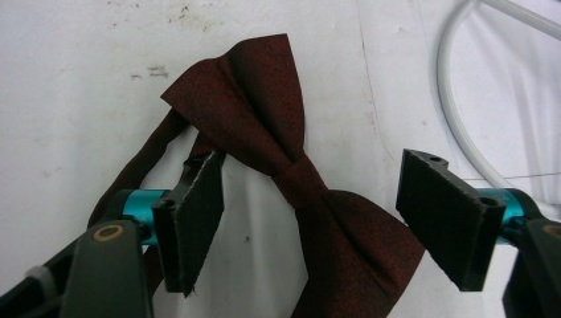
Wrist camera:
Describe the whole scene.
A dark red bow tie lies on a scuffed white surface, with its band trailing off to the left. Black gripper fingers with teal parts reach in from both sides. A white cable curves through the upper right.
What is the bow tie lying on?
The bow tie is lying on a white, slightly marked surface.
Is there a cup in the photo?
No, there is no cup.
Would pixel [383, 110] be farther from the viewpoint than the point near [142, 159]? Yes or no?
yes
Need to know if pixel [476, 200] is further from the camera than pixel [507, 62]. Yes or no?
no
